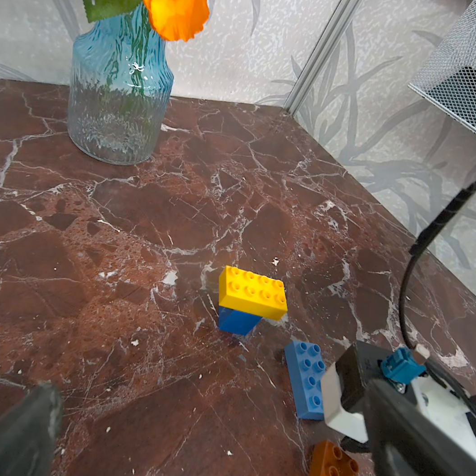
Query: distance left right from fingers to the long blue brick at (306, 378)? Roughly is fine.
Result: 4 inches right.
Query: Tell me the up/down offset of the small orange brick at (332, 473) relative to the end effector's line of sight in the wrist image. Roughly is fine.
Result: 8 inches down.
Query: Along the approach direction, how far must the gripper still advance to reach the long blue brick at (306, 378)? Roughly is fine.
Result: 5 inches.
Query: If we only count the gripper's forward direction, how far is the long yellow lego brick at (253, 291) from the fingertips? Roughly is fine.
Result: 7 inches.
Query: Say whether the short blue brick at (238, 320) is left of the gripper. Reply YES or NO.
Result: NO.
